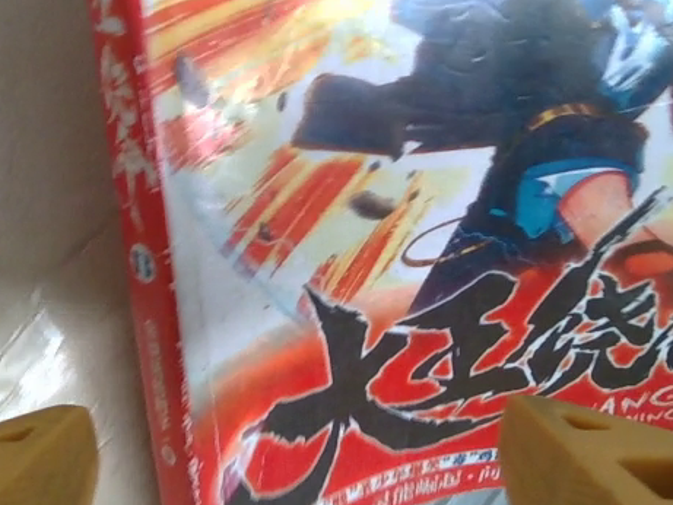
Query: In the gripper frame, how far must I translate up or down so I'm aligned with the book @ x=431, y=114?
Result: Around 4.3 centimetres up, I think.
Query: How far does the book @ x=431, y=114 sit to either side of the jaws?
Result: 2.6 centimetres to the right to line up with the book @ x=431, y=114.
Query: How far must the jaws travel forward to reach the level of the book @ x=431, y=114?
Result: Roughly 3.4 centimetres.
